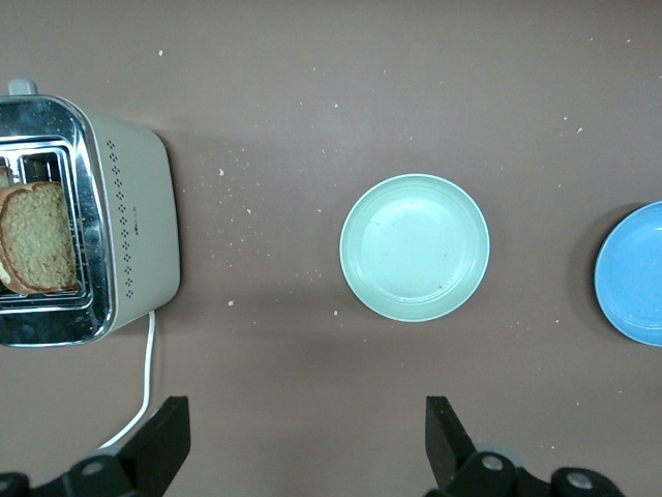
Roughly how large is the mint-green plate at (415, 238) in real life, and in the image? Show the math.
Physical span ≈ 19.7 cm
Edge pixels: (340, 247), (488, 247)
Span in pixels = 488 − 340 = 148 px
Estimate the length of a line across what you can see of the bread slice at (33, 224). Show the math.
Physical span ≈ 10.2 cm
Edge pixels: (30, 184), (39, 292)
Span in pixels = √((39 − 30)² + (292 − 184)²) = 108 px
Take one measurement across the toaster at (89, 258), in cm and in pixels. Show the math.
Physical span ≈ 23.3 cm
Edge pixels: (89, 109), (89, 341)
Span in pixels = 341 − 109 = 232 px
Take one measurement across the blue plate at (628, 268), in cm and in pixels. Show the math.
Physical span ≈ 16.2 cm
Edge pixels: (628, 215), (628, 335)
Span in pixels = 335 − 215 = 120 px
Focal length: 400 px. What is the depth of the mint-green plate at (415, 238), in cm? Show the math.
Distance = focal length × physical span ÷ span in pixels = 400 × 19.7 ÷ 148 = 53.2 cm
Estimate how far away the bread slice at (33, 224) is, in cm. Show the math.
Distance = focal length × physical span ÷ span in pixels = 400 × 10.2 ÷ 108 = 37.8 cm
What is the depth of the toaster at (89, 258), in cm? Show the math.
Distance = focal length × physical span ÷ span in pixels = 400 × 23.3 ÷ 232 = 40.2 cm
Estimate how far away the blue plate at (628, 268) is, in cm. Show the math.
Distance = focal length × physical span ÷ span in pixels = 400 × 16.2 ÷ 120 = 54.0 cm
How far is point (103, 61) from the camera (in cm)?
53.9
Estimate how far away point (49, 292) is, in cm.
39.8
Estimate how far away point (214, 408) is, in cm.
59.8
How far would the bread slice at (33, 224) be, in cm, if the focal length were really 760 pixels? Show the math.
Distance = focal length × physical span ÷ span in pixels = 760 × 10.2 ÷ 108 = 71.8 cm
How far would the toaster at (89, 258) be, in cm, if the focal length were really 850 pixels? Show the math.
Distance = focal length × physical span ÷ span in pixels = 850 × 23.3 ÷ 232 = 85.4 cm
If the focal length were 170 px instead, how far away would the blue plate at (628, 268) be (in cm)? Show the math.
Distance = focal length × physical span ÷ span in pixels = 170 × 16.2 ÷ 120 = 22.9 cm
